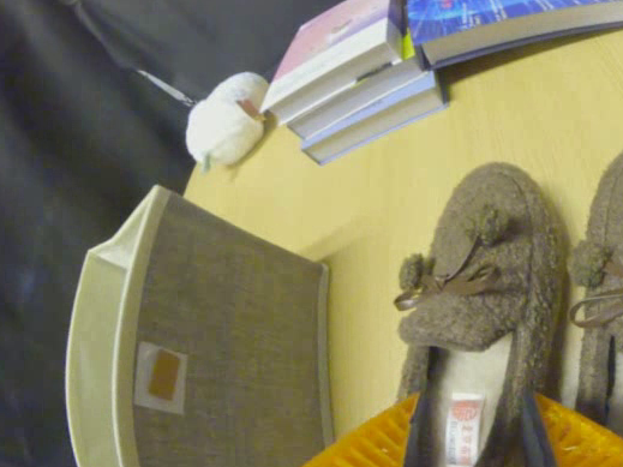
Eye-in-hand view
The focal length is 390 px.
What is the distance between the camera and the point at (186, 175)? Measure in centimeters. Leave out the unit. 89.0
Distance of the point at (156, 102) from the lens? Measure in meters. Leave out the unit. 0.855
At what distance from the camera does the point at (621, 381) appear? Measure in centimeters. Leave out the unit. 11.5
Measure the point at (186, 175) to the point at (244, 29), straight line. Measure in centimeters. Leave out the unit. 38.3
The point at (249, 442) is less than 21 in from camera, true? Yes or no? Yes.
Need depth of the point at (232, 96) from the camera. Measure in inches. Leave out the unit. 22.3
